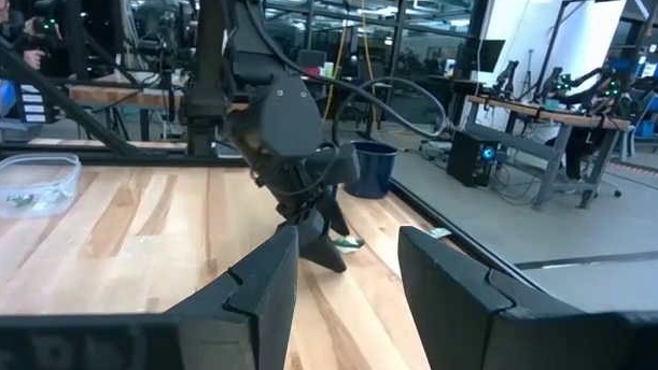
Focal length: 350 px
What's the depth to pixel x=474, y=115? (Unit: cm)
367.8 cm.
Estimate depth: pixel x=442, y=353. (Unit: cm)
8.6 cm.
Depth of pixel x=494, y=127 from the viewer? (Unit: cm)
361.9 cm.
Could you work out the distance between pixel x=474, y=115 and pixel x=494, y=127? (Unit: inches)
9.3 in.
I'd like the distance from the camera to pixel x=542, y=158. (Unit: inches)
118.8 in.
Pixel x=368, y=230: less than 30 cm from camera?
Nope.
